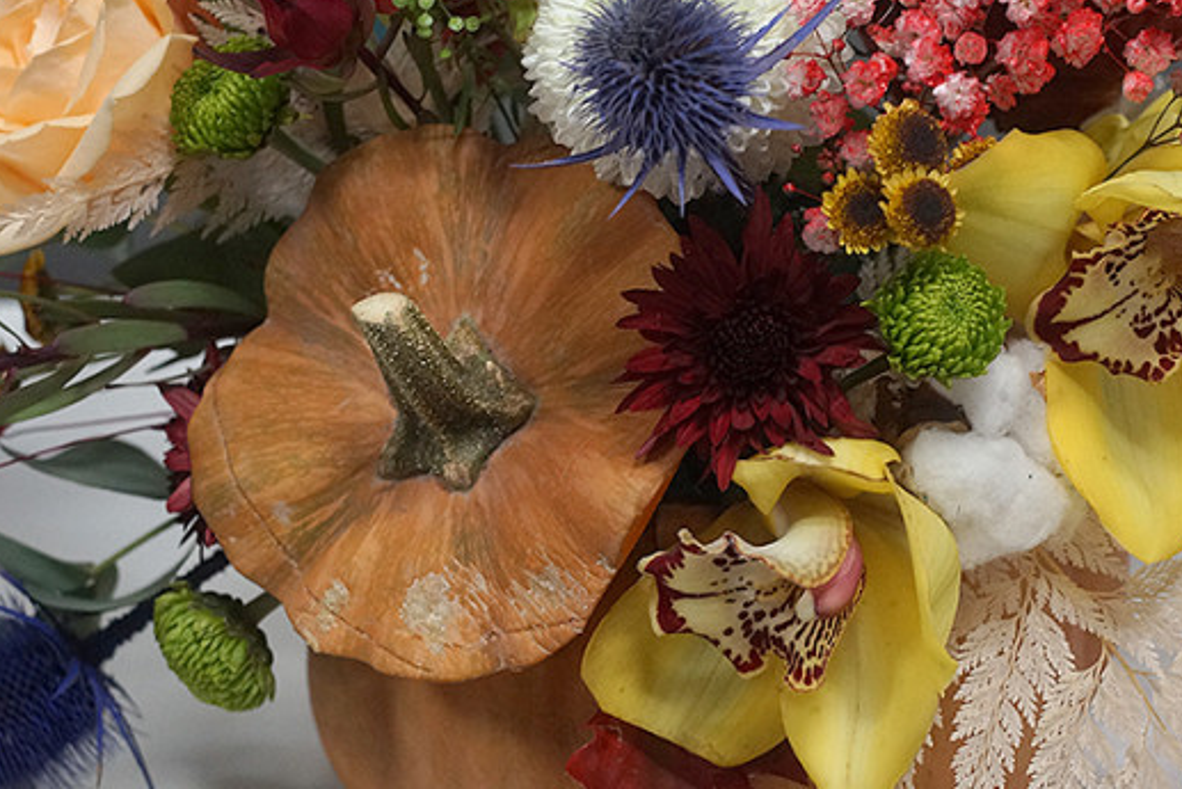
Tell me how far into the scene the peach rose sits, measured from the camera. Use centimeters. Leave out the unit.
56.5
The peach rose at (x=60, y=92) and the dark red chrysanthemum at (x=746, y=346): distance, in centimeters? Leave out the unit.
20.0
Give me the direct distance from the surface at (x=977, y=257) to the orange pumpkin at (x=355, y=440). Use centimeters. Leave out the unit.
16.5
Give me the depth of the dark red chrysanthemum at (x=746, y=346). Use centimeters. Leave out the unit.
49.6
